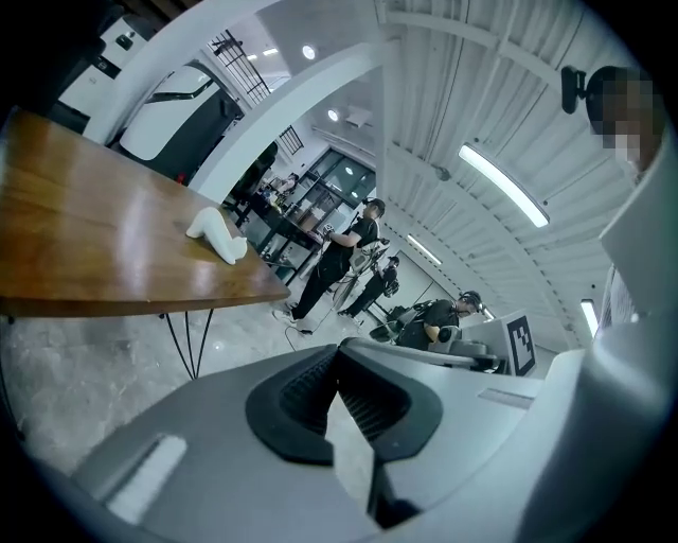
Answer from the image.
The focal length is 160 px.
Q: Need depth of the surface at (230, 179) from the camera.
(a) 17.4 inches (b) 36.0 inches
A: (b)
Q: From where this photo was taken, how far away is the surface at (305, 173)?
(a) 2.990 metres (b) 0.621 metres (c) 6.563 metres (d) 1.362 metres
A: (c)
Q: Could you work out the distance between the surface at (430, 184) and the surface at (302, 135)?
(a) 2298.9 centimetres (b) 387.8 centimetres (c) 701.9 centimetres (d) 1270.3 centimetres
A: (c)
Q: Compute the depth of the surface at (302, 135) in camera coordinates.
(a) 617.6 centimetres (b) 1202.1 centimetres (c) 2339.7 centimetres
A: (a)
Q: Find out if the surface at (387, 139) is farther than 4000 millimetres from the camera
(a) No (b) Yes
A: (a)
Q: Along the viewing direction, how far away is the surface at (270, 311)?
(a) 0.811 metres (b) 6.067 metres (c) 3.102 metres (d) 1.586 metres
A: (d)
